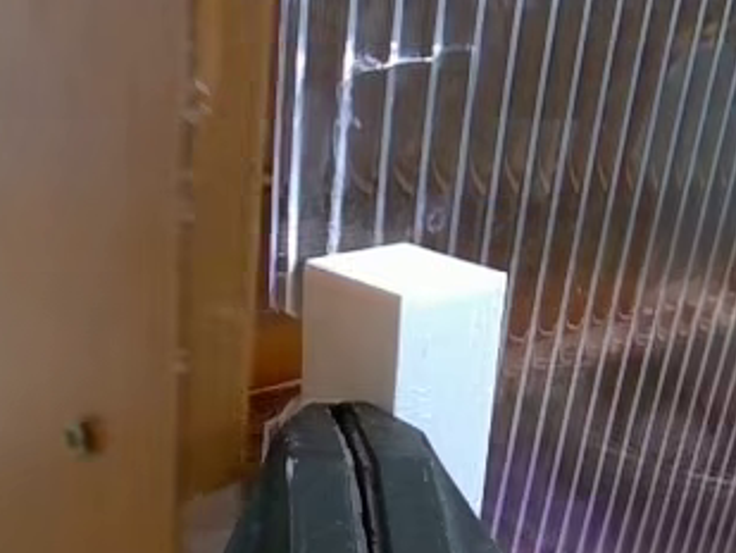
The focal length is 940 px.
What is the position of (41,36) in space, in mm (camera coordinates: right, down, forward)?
(-39, -28, 112)

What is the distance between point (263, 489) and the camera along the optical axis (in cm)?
8.3

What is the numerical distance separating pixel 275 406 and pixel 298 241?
0.020 metres

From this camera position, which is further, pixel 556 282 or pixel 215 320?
pixel 556 282

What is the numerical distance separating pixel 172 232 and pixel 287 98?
0.025m

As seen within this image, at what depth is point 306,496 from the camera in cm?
7.9

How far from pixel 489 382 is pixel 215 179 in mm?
43

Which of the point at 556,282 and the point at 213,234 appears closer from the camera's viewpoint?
the point at 213,234

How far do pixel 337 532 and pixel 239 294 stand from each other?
0.098ft

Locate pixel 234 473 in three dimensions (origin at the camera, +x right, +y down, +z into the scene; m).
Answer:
(-0.015, 0.022, 0.101)

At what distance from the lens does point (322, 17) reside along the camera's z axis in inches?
4.28

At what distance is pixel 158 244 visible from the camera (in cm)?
9.5

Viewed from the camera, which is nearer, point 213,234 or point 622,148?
point 213,234

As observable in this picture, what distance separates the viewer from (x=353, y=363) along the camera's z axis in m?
0.107

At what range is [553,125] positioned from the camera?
0.138 meters

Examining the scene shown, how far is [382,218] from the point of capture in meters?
0.123

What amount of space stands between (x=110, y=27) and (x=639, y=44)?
0.084 metres

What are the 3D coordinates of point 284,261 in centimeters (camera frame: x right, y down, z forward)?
(-1.0, -0.2, 11.3)

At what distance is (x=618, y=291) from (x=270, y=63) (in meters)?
0.084

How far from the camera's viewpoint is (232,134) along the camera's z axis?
92 millimetres

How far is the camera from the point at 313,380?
110mm
